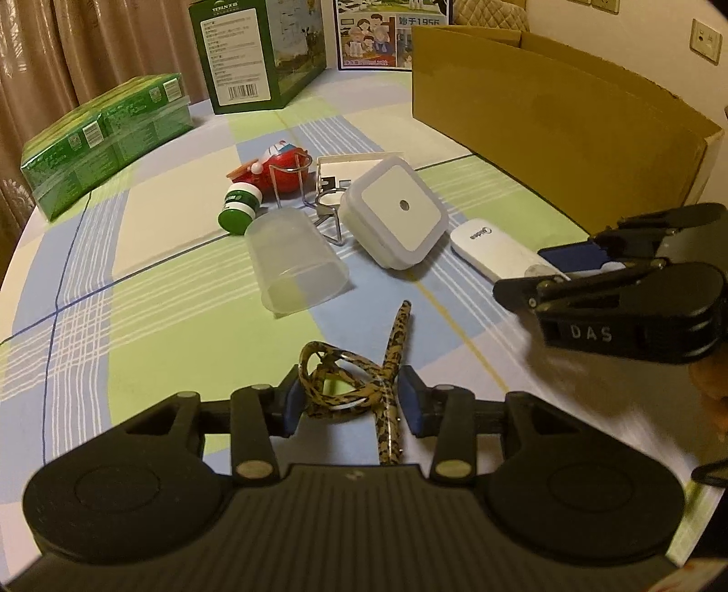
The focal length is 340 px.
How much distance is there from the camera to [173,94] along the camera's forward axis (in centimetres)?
37.5

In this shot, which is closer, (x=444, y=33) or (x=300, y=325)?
(x=300, y=325)

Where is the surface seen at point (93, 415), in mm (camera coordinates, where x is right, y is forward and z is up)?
(-169, 160, -80)

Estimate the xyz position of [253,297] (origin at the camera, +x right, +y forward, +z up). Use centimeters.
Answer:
(-6.8, 22.0, -0.5)

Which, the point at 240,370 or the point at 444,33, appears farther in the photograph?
the point at 444,33

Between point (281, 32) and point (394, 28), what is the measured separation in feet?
0.803

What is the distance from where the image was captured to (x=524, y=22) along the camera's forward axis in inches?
24.49

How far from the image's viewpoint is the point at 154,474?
52 millimetres

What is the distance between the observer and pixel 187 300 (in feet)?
0.724

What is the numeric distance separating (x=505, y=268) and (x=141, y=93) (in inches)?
19.05

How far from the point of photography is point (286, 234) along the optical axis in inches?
8.71

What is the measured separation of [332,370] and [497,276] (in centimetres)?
12.0

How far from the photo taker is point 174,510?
44 mm

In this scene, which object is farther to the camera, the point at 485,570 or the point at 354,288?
the point at 354,288

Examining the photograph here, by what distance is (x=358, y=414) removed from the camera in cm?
16.0

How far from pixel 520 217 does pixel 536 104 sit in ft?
0.334

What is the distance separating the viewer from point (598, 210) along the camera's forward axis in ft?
0.726

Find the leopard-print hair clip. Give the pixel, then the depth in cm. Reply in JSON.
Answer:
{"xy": [360, 387], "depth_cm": 15.2}
